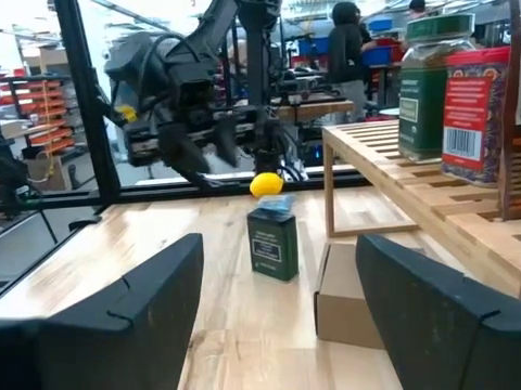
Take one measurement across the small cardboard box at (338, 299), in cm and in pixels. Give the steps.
Real size ≈ 10.0 cm
Endpoints: (324, 250), (351, 344)
Apparent size = √((351 − 324)² + (344 − 250)²) = 98 px
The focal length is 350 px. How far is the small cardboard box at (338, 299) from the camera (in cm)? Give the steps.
Depth = focal length × real size / apparent size = 350 × 10.0 / 98 = 35.7 cm
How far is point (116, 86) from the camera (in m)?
0.45
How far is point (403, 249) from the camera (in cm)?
9.2
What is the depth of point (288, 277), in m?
0.44
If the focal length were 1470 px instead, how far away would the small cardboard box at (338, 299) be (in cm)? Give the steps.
Depth = focal length × real size / apparent size = 1470 × 10.0 / 98 = 150.0 cm
